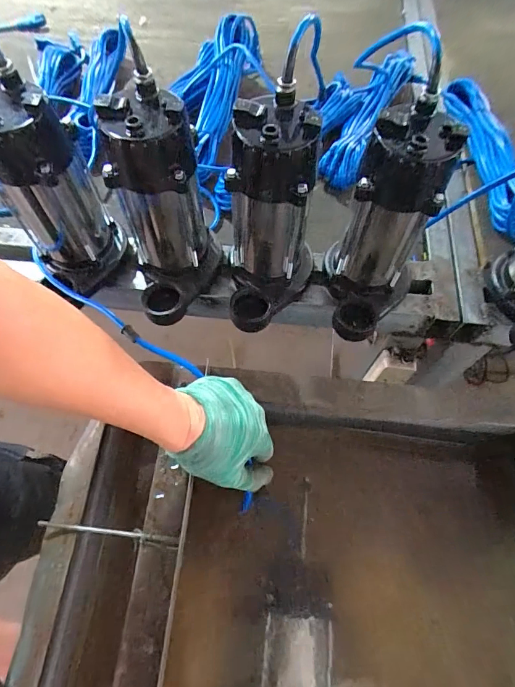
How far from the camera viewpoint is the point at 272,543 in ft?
1.749

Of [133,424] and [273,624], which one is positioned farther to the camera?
[273,624]

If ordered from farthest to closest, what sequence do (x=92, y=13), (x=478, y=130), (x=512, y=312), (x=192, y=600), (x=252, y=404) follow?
(x=92, y=13) → (x=478, y=130) → (x=512, y=312) → (x=192, y=600) → (x=252, y=404)

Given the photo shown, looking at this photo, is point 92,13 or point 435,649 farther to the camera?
point 92,13

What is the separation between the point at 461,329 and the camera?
58.2 cm

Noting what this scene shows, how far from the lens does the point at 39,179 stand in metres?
0.429

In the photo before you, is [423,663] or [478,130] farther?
[478,130]

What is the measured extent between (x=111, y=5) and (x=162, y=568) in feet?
4.044

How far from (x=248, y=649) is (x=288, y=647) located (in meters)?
0.047

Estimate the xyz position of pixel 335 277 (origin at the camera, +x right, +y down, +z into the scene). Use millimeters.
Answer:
(108, -92, 554)

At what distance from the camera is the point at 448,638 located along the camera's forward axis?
510 mm

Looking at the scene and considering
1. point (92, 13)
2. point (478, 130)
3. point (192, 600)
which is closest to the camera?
point (192, 600)

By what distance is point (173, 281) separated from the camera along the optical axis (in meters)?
0.549

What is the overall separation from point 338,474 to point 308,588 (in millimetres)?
151

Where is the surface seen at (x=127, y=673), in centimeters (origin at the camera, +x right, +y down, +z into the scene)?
(-12.6, 31.9, 38.8)

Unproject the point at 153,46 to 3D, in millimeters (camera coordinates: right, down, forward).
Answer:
(-259, -738, 996)

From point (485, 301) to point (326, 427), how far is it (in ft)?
0.958

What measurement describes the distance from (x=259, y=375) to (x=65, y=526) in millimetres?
279

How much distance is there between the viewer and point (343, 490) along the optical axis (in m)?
0.582

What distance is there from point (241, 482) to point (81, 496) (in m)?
0.183

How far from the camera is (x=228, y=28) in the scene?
754 mm

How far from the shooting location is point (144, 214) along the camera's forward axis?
1.576ft

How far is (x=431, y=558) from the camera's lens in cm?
54.9
